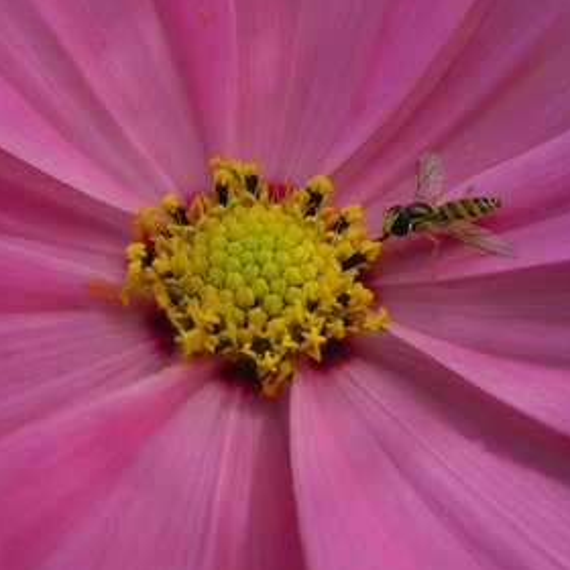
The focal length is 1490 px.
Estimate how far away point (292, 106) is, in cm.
9.9
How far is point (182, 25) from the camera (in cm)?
9.4
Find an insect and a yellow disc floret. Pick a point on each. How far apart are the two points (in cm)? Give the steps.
Insect: pixel (442, 212), depth: about 9.1 cm
Yellow disc floret: pixel (255, 271), depth: about 9.4 cm
Difference across the image: about 1.2 cm
Depth difference = 9.4 - 9.1 = 0.3 cm
Straight-line distance = sqrt(difference across the image^2 + depth difference^2) = sqrt(1.2^2 + 0.3^2) = 1.2 cm
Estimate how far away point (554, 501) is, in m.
0.083
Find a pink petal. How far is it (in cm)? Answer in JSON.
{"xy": [505, 55], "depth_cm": 9.4}
